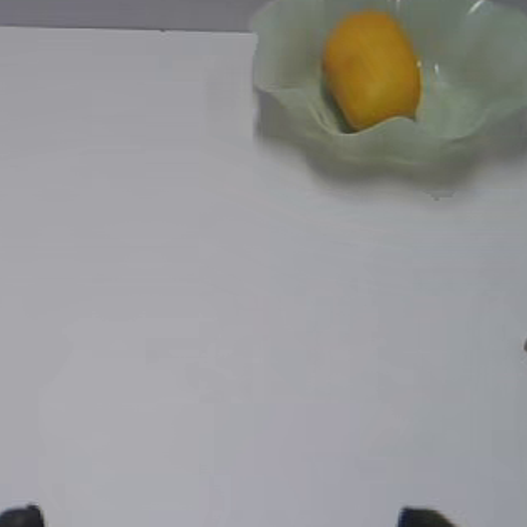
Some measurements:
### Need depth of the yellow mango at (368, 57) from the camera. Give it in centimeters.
56.3 cm

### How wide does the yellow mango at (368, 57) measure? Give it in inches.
2.5 in

